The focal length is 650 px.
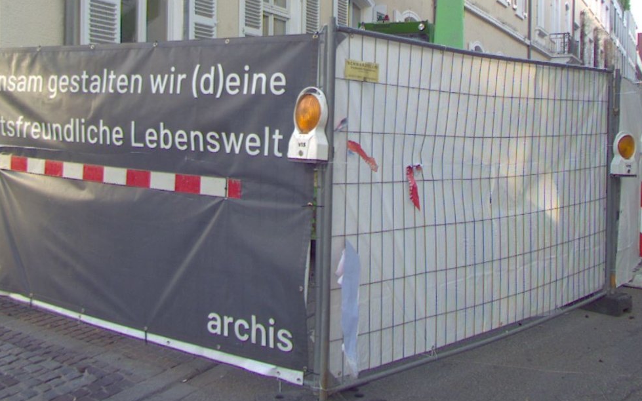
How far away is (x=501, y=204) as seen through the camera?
180 inches

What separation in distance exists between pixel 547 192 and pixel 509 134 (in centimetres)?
70

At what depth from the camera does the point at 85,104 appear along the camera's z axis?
414cm

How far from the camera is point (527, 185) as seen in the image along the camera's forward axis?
4.78 metres

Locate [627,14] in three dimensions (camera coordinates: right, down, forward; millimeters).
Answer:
(31511, -18532, 68534)

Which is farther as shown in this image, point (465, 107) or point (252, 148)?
point (465, 107)

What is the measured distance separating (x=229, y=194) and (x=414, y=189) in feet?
3.51

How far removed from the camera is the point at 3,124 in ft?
15.0

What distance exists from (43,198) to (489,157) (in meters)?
3.06

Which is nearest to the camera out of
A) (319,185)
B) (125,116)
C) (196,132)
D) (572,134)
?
(319,185)

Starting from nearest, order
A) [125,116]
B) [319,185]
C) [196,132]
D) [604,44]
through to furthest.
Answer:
1. [319,185]
2. [196,132]
3. [125,116]
4. [604,44]

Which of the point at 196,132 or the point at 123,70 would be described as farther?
the point at 123,70

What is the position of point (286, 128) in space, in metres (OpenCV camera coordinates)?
(-0.19, -0.37, 3.42)

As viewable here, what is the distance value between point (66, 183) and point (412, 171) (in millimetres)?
2312

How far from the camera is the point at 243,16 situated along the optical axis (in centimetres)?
877

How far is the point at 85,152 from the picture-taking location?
13.7 feet

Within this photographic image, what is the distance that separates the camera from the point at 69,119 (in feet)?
13.8

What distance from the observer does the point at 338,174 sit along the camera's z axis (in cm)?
341

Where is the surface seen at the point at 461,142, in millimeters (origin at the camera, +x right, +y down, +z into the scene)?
(877, -357, 4172)

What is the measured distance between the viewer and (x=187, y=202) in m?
3.81

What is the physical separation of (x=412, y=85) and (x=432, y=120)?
29 cm

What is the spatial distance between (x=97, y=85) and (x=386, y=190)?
6.48ft

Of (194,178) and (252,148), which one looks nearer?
(252,148)
